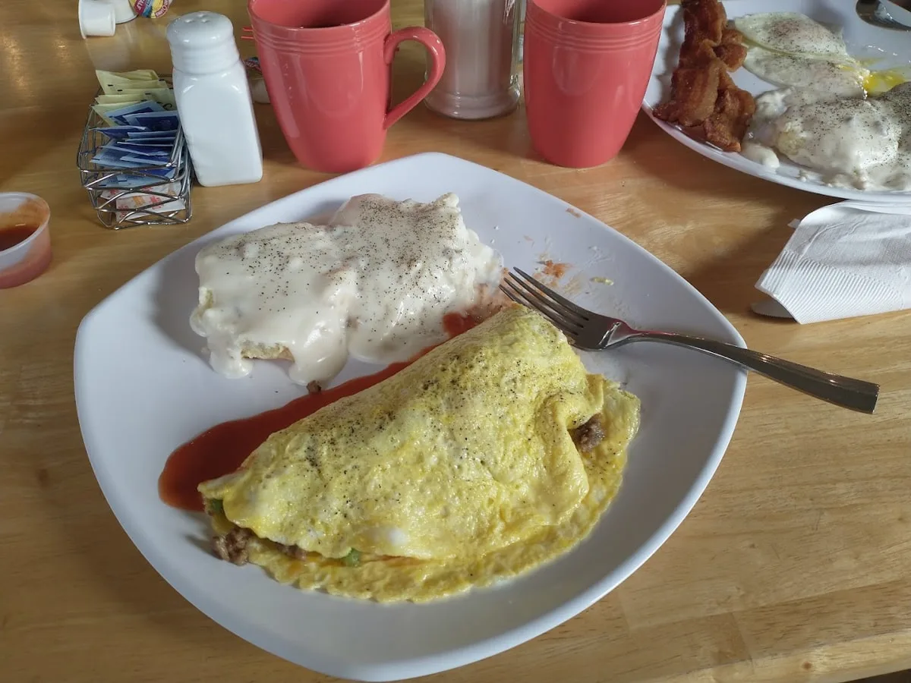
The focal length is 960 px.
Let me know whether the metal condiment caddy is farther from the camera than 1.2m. Nope
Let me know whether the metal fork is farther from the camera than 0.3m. Yep
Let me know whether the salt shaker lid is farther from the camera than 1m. Nope
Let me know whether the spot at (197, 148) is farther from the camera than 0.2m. Yep
